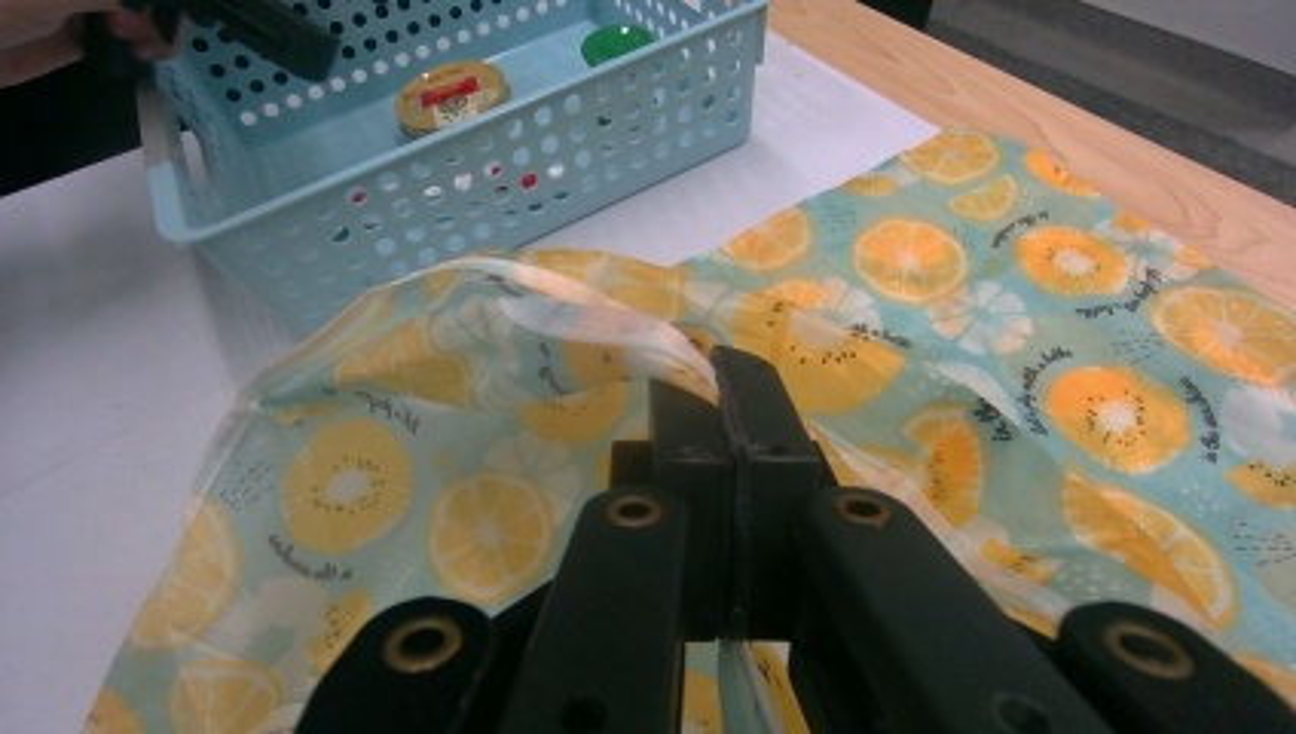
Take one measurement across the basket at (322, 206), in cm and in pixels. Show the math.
True size ~ 27.9 cm
Edges: (156, 204), (759, 58)
Apparent size = sqrt((759 - 156)**2 + (204 - 58)**2) = 620 px
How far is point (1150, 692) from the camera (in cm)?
5.1
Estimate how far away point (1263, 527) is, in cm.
22.1
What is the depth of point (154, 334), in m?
0.34
